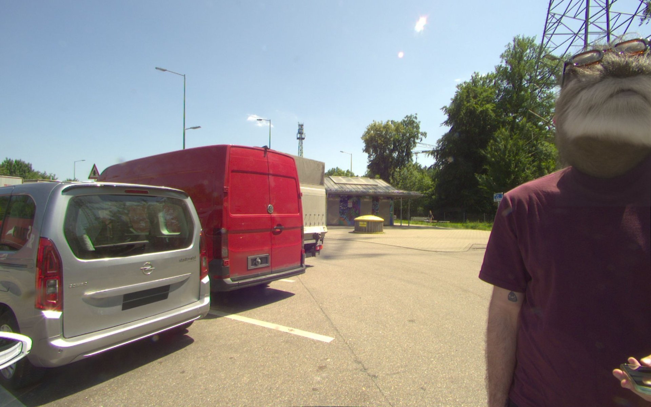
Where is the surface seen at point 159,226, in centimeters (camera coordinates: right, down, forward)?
(-213, 20, 427)

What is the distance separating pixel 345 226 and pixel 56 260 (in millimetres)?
24299

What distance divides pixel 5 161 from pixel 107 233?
3435 inches

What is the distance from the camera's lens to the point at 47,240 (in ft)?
8.95

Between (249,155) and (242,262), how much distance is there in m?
1.61

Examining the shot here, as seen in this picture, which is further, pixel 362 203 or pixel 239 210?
pixel 362 203

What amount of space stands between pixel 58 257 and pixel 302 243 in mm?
3930

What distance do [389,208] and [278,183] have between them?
2564cm

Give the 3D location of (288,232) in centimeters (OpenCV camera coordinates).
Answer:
(-66, 38, 586)

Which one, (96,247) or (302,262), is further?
(302,262)

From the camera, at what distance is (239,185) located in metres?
5.06

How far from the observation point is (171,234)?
425 cm

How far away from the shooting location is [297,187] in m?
6.19

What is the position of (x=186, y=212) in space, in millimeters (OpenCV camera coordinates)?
(-1619, 27, 3870)

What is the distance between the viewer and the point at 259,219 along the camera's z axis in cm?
531

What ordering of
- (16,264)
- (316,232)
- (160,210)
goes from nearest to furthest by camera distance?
(16,264) → (160,210) → (316,232)

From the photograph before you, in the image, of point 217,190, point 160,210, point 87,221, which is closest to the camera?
point 87,221

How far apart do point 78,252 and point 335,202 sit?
26572 mm

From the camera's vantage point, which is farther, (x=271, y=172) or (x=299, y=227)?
(x=299, y=227)

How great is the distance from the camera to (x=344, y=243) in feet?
53.8

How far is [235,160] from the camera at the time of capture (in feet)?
16.7

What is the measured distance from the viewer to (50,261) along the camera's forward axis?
2.73 metres

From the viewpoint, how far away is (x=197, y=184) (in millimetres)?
5258
